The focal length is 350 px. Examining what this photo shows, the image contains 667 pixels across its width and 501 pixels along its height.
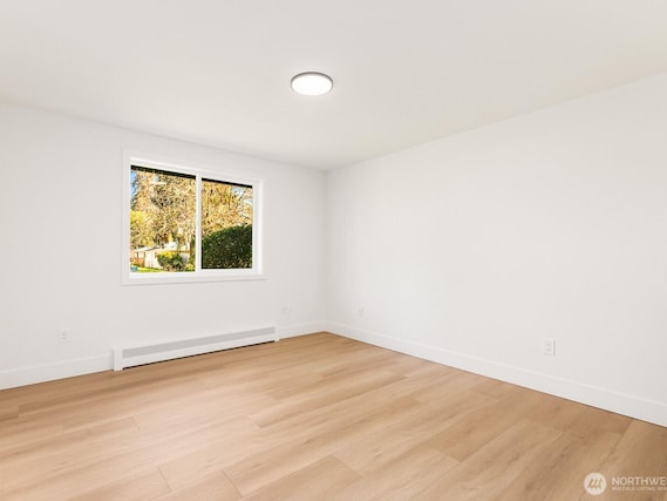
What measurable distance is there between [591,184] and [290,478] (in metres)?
2.89

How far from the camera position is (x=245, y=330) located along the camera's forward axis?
417 cm

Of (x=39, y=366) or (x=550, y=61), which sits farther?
(x=39, y=366)

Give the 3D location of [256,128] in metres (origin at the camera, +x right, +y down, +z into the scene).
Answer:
(-0.75, -1.18, 3.37)

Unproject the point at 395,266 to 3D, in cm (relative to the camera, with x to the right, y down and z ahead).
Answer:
(72, 19, 417)

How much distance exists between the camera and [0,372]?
2718 mm

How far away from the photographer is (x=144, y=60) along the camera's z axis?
2164 mm

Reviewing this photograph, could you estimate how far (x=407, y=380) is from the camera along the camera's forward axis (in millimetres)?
3161

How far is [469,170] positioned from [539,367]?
186cm

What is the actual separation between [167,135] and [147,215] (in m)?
0.86

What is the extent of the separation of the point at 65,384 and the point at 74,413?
2.24ft

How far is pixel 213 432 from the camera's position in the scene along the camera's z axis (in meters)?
2.17

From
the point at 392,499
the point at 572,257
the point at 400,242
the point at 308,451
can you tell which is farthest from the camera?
the point at 400,242

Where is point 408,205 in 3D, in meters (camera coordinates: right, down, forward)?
(0.85, -0.51, 4.05)

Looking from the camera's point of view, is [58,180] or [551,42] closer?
[551,42]

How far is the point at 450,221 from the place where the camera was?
3.65 metres

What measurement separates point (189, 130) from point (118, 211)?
1.04 metres

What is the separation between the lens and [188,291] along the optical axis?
379cm

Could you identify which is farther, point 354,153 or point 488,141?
point 354,153

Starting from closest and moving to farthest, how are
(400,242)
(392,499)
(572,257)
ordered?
1. (392,499)
2. (572,257)
3. (400,242)

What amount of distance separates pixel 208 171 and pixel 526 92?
3.15 m

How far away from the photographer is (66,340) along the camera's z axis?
302cm

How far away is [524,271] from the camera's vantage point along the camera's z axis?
3.11m
